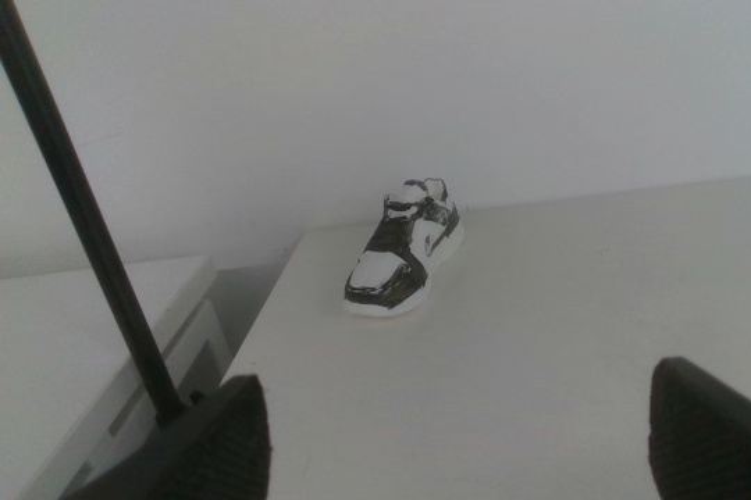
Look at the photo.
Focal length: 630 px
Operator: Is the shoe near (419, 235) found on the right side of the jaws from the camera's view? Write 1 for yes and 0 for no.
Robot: 0
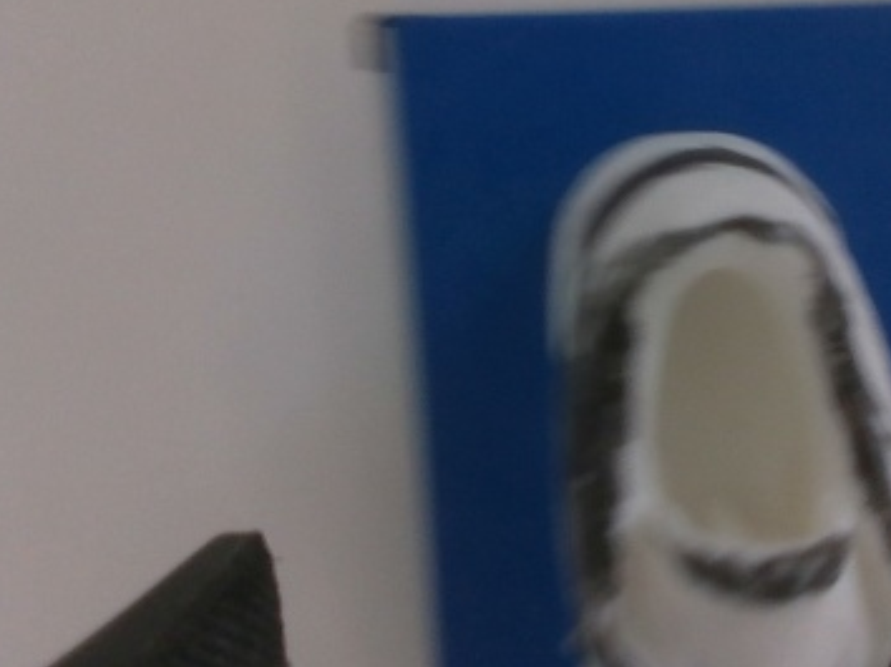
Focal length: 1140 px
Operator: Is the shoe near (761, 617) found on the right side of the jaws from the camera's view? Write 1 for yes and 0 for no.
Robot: 1
